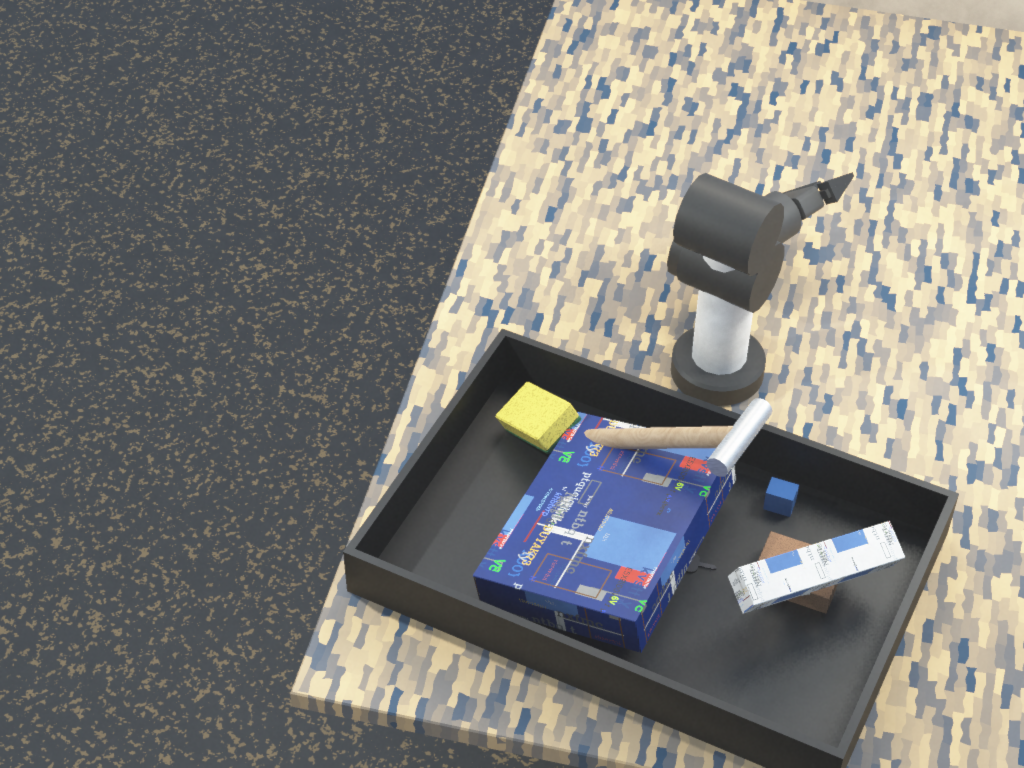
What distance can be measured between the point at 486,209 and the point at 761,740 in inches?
37.27

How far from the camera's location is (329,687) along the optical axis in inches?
81.40

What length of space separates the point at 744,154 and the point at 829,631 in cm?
84.6

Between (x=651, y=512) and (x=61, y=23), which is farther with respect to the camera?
(x=61, y=23)

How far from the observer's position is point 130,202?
390.7 cm

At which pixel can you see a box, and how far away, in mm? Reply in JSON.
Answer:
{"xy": [603, 536], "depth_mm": 2116}

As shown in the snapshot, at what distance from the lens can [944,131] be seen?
8.966 ft

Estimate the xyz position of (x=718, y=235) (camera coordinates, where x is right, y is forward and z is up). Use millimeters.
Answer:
(239, 2144, 172)

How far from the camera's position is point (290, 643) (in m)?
3.145

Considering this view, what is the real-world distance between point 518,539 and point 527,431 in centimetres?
16.9

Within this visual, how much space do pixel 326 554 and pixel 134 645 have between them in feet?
1.209

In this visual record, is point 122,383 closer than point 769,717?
No

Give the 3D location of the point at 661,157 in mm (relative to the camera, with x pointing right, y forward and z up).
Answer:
(217, 2690, 329)

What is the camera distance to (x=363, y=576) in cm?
211.8

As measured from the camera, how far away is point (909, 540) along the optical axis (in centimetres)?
220.9

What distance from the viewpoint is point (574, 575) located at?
2.079 m

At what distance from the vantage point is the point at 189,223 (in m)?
3.863

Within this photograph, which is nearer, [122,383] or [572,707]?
[572,707]
